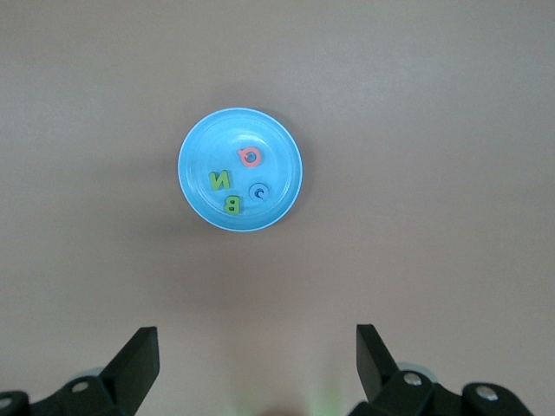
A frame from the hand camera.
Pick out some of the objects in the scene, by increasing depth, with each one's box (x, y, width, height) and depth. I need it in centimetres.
1. green letter: [209, 171, 21, 20], 55.1 cm
2. blue plate: [178, 107, 125, 124], 55.2 cm
3. green letter: [224, 196, 16, 19], 56.4 cm

